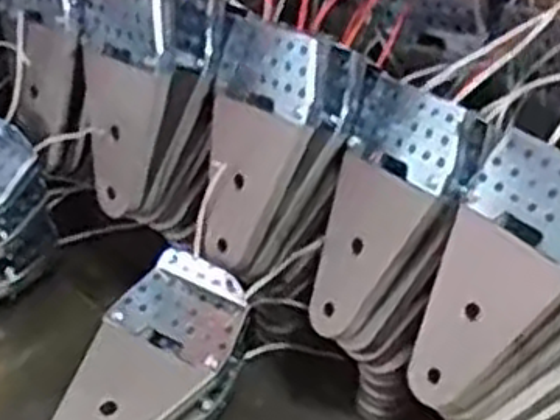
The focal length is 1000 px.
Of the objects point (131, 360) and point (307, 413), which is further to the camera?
point (307, 413)

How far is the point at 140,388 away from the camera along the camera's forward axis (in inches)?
20.17

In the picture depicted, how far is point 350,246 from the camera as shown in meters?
0.525

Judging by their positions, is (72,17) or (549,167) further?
(72,17)

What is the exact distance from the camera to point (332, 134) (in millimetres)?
531

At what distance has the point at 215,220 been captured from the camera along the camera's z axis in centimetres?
54.9

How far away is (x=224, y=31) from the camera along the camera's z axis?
0.545 metres

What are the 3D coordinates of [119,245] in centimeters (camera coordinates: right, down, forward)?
(-10.3, 2.2, 64.2)

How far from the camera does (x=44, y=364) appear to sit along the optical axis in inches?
22.82

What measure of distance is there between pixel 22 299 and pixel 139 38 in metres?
0.182

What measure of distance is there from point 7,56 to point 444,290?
31.0 cm

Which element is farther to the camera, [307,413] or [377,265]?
[307,413]

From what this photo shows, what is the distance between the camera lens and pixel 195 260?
0.558 meters

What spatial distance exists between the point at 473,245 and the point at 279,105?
0.397 feet

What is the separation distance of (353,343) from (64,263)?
0.203 m

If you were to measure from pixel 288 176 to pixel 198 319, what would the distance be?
3.55 inches

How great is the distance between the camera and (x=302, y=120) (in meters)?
0.510

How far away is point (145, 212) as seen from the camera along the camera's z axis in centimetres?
58.1

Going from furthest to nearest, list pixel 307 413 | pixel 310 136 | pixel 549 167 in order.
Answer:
pixel 307 413 → pixel 310 136 → pixel 549 167

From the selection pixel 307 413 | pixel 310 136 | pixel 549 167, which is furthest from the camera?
pixel 307 413

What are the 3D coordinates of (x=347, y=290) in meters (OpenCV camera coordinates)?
(0.035, 0.041, 0.524)

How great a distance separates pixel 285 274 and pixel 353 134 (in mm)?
92

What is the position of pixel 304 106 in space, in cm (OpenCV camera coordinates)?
(1.2, -5.3, 50.8)
